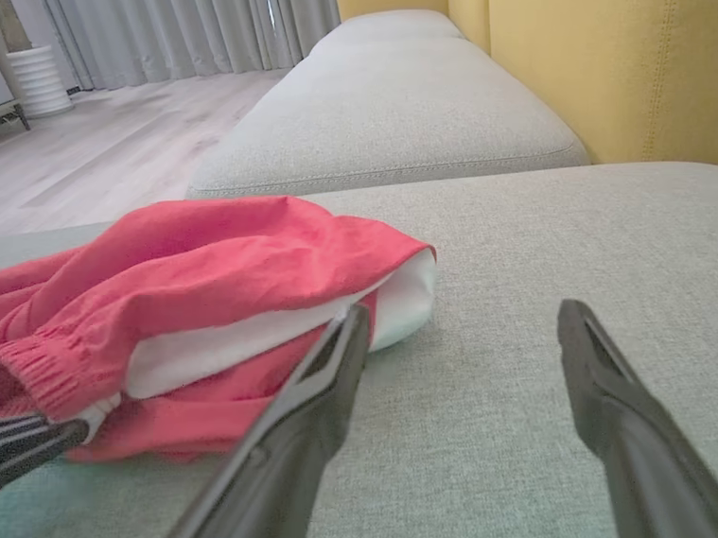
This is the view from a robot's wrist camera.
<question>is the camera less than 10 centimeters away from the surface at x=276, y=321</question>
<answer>Nope</answer>
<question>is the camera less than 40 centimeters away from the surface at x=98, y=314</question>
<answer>Yep</answer>
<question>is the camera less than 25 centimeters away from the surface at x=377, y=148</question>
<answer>Nope</answer>
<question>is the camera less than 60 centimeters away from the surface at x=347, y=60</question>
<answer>Nope</answer>
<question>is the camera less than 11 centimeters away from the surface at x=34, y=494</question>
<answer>Nope</answer>
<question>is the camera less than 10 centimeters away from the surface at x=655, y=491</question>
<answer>Yep</answer>
